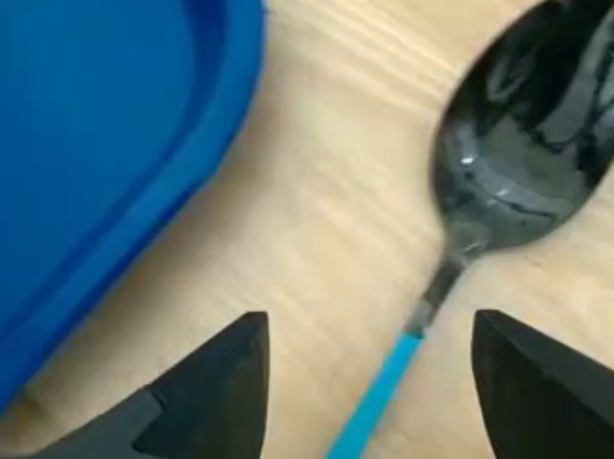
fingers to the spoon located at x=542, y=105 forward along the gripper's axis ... 4.3 cm
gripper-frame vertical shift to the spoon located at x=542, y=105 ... Up by 3.4 cm
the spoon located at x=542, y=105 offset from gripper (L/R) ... Right by 4.2 cm
